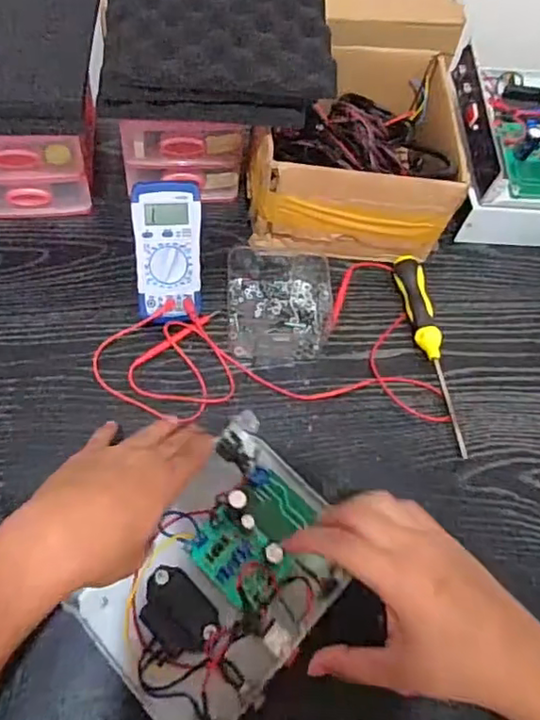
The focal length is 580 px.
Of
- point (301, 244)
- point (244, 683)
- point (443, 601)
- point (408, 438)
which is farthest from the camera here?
point (301, 244)

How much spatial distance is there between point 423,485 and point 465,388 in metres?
0.109

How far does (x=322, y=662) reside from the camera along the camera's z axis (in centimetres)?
41.2

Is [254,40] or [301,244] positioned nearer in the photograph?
[254,40]

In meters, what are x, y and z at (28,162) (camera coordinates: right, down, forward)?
(-0.250, -0.205, 0.564)

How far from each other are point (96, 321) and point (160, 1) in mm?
323

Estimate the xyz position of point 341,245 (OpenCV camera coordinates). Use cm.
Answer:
(7.7, -12.9, 63.8)

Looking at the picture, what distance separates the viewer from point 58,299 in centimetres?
60.0

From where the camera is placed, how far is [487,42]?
3.576ft

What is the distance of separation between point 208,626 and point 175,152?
45.2 centimetres

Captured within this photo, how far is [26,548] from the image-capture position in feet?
1.101

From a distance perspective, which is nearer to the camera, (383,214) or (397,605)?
(397,605)

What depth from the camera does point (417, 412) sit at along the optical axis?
0.588 m

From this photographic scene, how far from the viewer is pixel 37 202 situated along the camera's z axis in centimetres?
61.9

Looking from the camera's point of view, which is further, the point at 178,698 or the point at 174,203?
the point at 174,203

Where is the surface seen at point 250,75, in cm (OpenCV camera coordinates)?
(-1.8, -25.8, 49.8)

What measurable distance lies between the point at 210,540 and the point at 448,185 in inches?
15.31

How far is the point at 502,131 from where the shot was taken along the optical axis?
0.660 m

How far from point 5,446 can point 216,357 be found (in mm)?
212

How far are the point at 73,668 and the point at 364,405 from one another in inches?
13.02

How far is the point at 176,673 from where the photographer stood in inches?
17.99

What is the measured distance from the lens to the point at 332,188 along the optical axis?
0.555 m

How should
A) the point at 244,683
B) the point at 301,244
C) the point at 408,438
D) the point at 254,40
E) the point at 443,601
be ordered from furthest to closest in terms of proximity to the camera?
the point at 301,244 → the point at 408,438 → the point at 254,40 → the point at 244,683 → the point at 443,601
